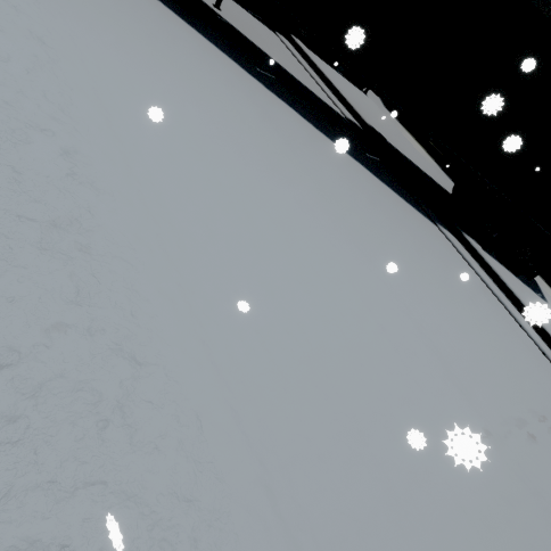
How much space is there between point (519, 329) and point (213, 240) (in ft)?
24.9

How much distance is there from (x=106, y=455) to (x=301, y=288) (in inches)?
117

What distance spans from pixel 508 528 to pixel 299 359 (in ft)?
9.70

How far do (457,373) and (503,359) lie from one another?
199 cm

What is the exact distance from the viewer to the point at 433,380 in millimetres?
4996

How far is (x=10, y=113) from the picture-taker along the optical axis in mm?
3472

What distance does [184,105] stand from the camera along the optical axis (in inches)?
235

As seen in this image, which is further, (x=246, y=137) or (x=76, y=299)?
(x=246, y=137)

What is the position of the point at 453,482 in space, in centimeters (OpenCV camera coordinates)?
(191, 224, 393)

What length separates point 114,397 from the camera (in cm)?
236

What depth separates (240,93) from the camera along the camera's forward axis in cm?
777

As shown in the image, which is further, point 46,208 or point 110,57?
point 110,57

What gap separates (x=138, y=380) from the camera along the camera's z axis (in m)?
2.56

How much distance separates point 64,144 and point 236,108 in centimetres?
414

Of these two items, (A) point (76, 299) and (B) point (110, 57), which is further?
(B) point (110, 57)

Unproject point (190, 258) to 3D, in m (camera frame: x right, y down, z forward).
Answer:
(-0.90, -0.17, 3.78)

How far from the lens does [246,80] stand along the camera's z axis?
336 inches

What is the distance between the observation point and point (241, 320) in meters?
3.64

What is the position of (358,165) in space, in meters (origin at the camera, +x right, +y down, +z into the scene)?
(1.99, -2.66, 9.24)

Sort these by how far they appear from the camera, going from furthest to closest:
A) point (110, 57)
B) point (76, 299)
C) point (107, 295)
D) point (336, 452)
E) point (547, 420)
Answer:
point (547, 420) > point (110, 57) > point (336, 452) > point (107, 295) > point (76, 299)

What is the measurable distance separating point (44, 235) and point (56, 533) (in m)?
2.12

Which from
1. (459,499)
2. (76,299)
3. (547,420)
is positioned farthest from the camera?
(547,420)

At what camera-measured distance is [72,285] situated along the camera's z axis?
2719 mm
